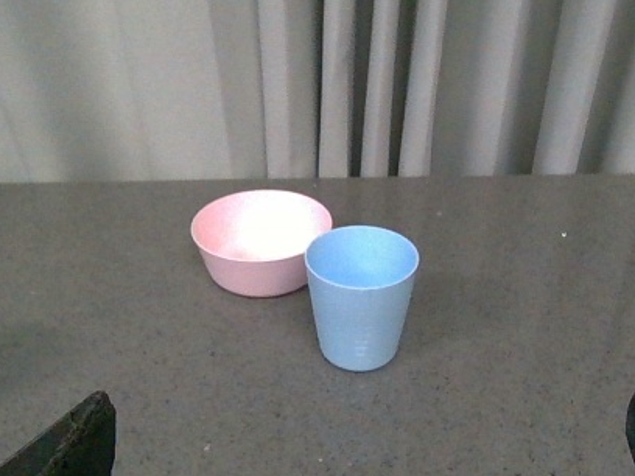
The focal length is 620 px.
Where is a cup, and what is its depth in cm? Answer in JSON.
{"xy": [360, 266], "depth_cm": 45.5}
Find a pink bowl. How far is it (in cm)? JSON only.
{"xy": [252, 235], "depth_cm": 57.7}
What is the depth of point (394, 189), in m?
0.685
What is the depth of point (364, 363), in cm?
43.3
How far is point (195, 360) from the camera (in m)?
0.451
